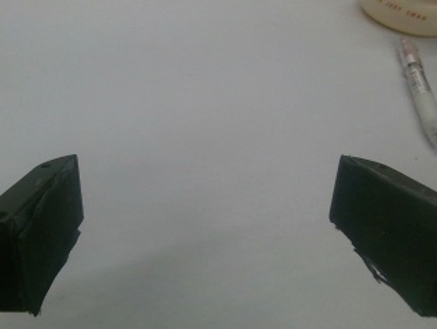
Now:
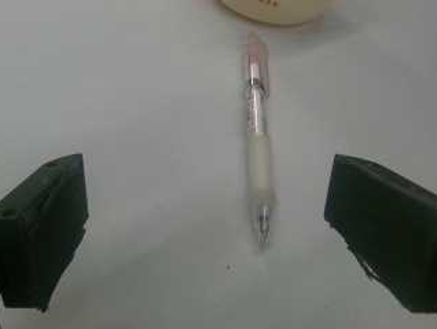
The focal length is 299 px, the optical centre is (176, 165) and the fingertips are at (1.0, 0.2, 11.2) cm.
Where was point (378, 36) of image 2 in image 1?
out of view
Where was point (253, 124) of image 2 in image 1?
[419, 87]
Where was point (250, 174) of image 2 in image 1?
[421, 113]
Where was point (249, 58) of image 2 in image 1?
[404, 51]
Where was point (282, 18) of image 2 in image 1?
[426, 30]
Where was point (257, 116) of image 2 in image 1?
[421, 82]
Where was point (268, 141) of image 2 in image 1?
[432, 96]
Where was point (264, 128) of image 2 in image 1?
[428, 89]
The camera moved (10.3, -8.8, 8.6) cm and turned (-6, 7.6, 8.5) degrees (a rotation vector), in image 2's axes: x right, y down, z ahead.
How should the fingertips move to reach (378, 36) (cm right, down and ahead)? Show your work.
Match in image 1: out of view, so can't triangulate
Depth by eye ≈ 23.7 cm
Right of the camera ≈ 16.2 cm
Down from the camera ≈ -10.3 cm
From the fingertips = (right, down, depth) - fingertips = (16.2, -10.3, 23.7) - (1.0, 0.2, 11.2) = (15.2, -10.5, 12.5) cm
Between the fingers? no
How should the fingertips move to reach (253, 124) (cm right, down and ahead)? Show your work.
Match in image 1: (419, 87)
Lens distortion: small
Corrected for the turn = (419, 87) rotated by (6, -7.6, -8.5) degrees = (352, 30)
Shift in x = 352 - 253 = 99 px
Pixels from centre = 352 - 176 = 176 px
Depth = (focal length * move right - pixels from centre * move ahead) / shift = (299 * 10.3 - 176 * 8.6) / 99 = (3079.7 - 1513.6) / 99 = 1566.1 / 99 = 15.8 cm
Right of the camera = (x - centre x) * depth / focal length = (253 - 176) * 15.8 / 299 = 4.1 cm
Down from the camera = (y - centre y) * depth / focal length = (124 - 165) * 15.8 / 299 = -2.2 cm
From the fingertips = (right, down, depth) - fingertips = (4.1, -2.2, 15.8) - (1.0, 0.2, 11.2) = (3.1, -2.4, 4.6) cm
Between the fingers? no
